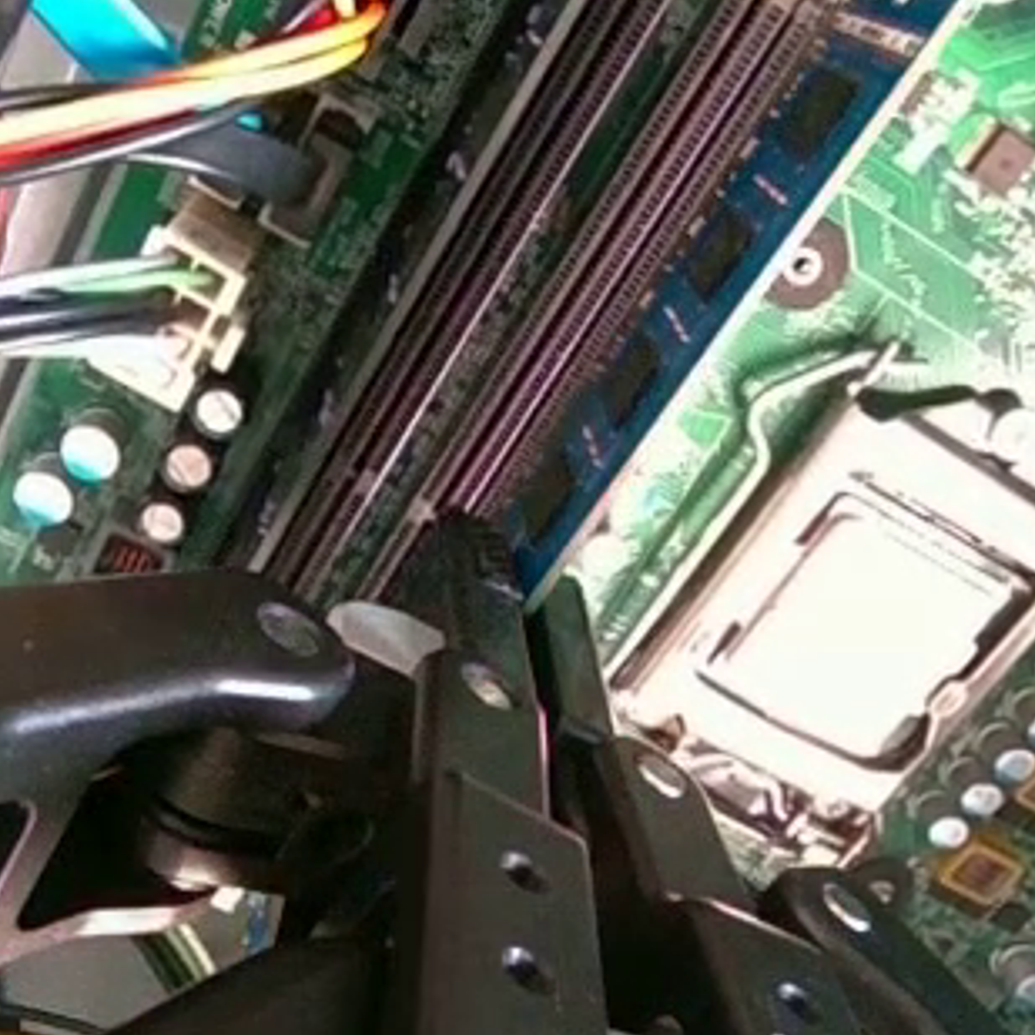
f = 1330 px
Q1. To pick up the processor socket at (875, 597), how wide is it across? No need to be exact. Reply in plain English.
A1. A grasp on the processor socket at (875, 597) requires a jaw opening of about 0.06 meters.

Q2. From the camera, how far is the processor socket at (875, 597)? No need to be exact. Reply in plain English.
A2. In camera coordinates, the processor socket at (875, 597) has a depth of 0.19 meters.

